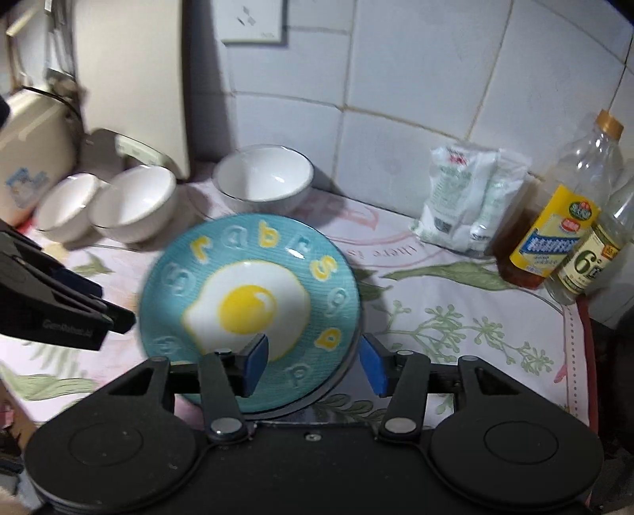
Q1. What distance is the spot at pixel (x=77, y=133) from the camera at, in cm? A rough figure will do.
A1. approximately 41 centimetres

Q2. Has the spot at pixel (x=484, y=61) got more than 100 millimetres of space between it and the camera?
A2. yep

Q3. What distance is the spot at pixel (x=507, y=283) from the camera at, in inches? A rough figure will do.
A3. approximately 13 inches

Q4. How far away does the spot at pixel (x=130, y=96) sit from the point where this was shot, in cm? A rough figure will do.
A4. approximately 31 centimetres

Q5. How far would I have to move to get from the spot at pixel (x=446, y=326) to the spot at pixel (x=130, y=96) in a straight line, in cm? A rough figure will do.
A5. approximately 51 centimetres

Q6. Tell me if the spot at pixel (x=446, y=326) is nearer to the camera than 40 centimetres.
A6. yep

